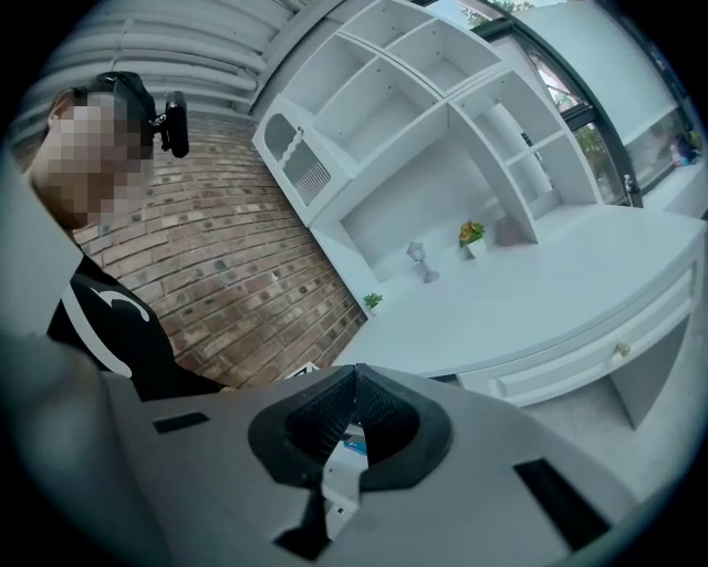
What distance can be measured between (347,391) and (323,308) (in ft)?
2.293

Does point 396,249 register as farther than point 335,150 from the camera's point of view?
Yes

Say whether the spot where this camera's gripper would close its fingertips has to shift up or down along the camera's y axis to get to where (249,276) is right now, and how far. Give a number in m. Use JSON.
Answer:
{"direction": "up", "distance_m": 0.079}

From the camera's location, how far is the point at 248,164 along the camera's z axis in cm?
76.3

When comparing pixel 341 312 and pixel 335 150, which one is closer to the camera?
pixel 335 150

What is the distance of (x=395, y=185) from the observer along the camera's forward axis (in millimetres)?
744

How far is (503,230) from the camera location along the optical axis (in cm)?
52.1

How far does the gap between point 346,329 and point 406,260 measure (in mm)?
473

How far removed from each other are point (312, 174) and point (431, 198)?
54.7 centimetres

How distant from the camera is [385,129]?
24.05 inches

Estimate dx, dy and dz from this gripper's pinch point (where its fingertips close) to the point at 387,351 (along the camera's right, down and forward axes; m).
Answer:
(0.094, 0.129, 0.318)

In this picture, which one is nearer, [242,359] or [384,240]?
[242,359]

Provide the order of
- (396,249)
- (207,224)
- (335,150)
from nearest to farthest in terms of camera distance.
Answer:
(207,224) → (335,150) → (396,249)

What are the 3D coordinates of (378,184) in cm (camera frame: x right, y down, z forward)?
(11.4, -47.0, 72.6)

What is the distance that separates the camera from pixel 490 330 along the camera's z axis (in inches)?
10.12

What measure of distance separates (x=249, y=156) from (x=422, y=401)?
129.7 centimetres

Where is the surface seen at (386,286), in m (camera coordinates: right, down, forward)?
(0.170, 0.017, 0.888)

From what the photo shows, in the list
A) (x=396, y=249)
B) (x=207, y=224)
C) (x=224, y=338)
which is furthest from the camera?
(x=396, y=249)

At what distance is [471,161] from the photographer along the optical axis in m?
0.556

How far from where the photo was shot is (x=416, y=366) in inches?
12.23

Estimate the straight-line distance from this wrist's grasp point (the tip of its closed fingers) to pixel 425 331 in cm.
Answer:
35.7

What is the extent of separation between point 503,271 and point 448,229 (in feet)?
1.329

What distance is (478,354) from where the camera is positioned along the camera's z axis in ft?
0.760

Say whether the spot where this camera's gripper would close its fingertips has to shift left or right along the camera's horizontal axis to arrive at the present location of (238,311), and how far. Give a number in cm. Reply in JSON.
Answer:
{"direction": "left", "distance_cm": 38.9}

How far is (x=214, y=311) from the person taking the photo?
17.30 inches

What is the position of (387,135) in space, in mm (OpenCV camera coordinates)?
(151, -682, 621)

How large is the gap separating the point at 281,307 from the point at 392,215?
26.61 inches
